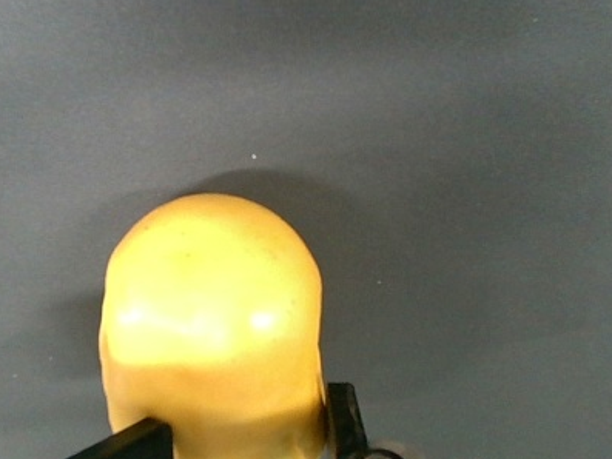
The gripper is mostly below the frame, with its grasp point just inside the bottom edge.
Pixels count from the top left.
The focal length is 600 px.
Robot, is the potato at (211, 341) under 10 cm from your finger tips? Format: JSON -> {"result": true}
